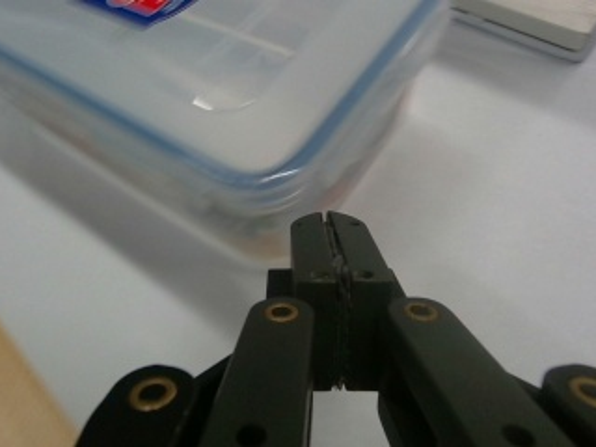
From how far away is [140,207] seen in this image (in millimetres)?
189

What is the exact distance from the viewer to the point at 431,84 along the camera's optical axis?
21.1 centimetres

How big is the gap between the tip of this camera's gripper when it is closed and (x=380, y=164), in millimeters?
90

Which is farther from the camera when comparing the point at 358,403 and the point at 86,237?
the point at 86,237

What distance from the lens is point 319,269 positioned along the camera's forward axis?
0.272 feet

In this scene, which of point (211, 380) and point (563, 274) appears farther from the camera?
point (563, 274)

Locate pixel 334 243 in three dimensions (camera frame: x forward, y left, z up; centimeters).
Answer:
(9.7, -0.9, -0.5)

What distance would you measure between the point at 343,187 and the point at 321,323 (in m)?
0.113

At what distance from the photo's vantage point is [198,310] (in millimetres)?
162

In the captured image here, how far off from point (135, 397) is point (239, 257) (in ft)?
0.387

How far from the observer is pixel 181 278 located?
16.9cm

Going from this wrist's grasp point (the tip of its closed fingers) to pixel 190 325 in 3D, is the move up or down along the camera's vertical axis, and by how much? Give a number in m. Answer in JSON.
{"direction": "down", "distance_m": 0.034}

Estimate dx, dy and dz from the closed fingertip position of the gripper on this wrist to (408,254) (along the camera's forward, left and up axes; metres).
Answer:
(0.054, -0.039, -0.006)

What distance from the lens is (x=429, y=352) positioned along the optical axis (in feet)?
0.200

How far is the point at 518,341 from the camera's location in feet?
0.480

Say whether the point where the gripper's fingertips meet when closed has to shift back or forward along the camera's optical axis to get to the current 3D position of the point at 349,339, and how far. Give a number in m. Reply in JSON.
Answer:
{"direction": "back", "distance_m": 0.034}

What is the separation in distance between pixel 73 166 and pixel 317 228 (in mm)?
158

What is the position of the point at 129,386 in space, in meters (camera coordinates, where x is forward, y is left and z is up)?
(0.056, 0.024, -0.023)

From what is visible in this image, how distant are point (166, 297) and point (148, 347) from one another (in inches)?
0.82

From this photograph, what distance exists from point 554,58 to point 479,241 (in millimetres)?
120

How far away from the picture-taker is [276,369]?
0.190 feet

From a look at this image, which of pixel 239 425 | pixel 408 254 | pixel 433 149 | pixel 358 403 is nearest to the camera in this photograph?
pixel 239 425

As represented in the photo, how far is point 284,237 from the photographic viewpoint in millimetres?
174

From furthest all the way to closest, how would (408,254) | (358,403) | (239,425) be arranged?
1. (408,254)
2. (358,403)
3. (239,425)

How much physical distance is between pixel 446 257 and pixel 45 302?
6.63 inches

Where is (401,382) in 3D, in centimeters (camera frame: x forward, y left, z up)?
(6.8, -1.7, -2.7)

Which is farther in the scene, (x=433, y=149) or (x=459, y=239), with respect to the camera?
(x=433, y=149)
